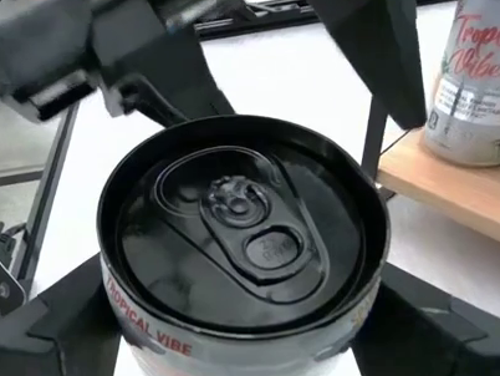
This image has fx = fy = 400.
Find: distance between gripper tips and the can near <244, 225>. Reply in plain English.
3.4 cm away.

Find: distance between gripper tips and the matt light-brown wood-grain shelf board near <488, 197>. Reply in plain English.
18.8 cm away.

